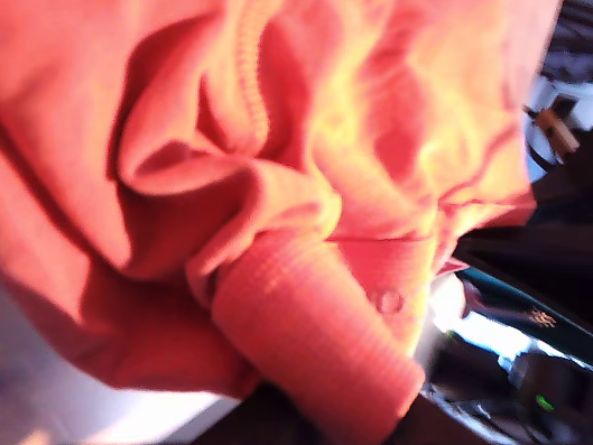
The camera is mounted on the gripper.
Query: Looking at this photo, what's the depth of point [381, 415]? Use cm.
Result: 8.4
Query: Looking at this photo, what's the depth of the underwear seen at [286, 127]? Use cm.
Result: 12.0
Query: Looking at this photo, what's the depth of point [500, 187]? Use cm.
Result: 18.6
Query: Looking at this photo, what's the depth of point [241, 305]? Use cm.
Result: 9.4
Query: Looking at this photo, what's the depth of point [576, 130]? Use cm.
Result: 25.1
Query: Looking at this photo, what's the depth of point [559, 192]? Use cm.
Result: 20.1
